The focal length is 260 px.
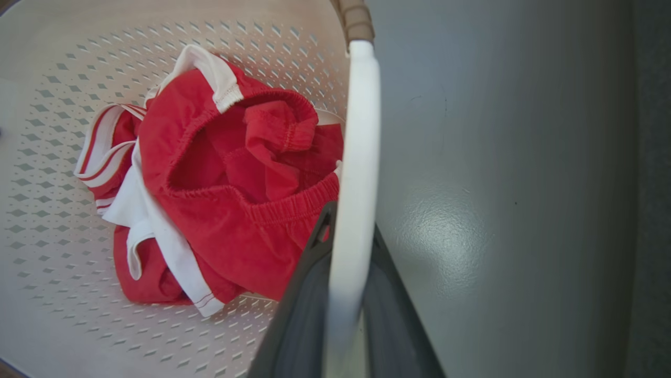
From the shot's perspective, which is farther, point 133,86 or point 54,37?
point 133,86

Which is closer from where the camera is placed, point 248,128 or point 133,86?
point 248,128

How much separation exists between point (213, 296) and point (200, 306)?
10 mm

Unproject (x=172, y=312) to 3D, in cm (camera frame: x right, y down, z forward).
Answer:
(-12.2, 9.4, 19.0)

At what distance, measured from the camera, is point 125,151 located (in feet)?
0.772

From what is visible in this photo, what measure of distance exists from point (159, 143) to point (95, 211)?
0.141 metres

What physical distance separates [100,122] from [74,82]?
0.044 m

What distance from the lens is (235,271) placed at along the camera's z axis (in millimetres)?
179

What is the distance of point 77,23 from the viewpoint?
0.158 metres

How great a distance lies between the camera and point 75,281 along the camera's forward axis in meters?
0.203

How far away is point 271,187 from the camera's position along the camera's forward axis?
0.179m

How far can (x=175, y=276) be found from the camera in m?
0.185

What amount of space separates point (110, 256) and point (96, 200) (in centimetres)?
5.6

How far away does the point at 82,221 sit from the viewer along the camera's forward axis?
237 millimetres

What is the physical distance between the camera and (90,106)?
223mm

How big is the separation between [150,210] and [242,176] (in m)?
0.074

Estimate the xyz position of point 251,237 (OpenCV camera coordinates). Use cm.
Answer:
(-5.8, 3.5, 18.0)

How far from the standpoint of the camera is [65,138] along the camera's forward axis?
0.720 feet

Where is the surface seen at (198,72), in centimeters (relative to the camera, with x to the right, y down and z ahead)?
(-9.8, -8.4, 18.5)

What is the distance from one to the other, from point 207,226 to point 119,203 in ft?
0.367
